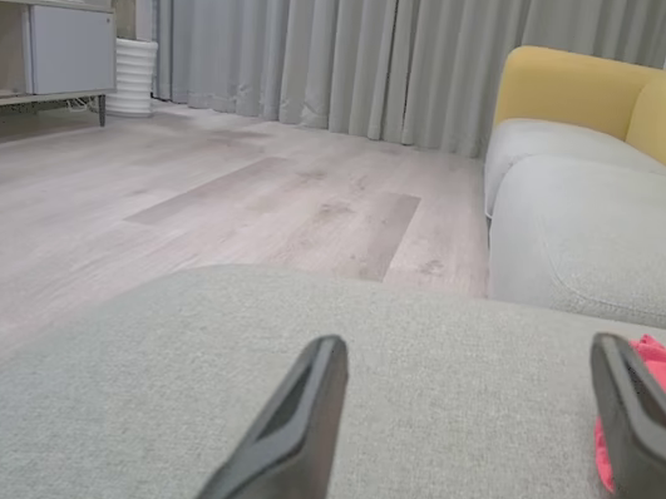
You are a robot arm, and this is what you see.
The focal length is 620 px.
So how far away from us is the spot at pixel <35, 383> in this picture? In meters, please. 0.36 m
Is the spot at pixel <627, 183> more remote from the camera than the spot at pixel <143, 62>? Write 1 for yes and 0 for no. 0
farther from camera: the spot at pixel <309, 8> or the spot at pixel <644, 231>? the spot at pixel <309, 8>
Give the depth of the spot at pixel <43, 31> relative to the camera. In meters, please. 2.57 m
Please tell me the depth of the spot at pixel <561, 367> as seen from the camera. In meters, please. 0.37 m
